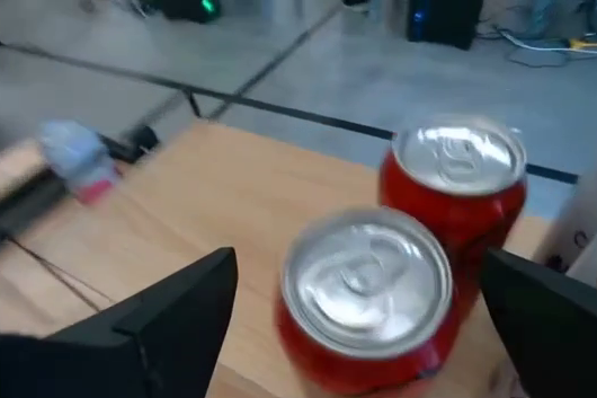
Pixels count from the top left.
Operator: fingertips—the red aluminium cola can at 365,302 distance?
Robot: roughly 0.014 meters
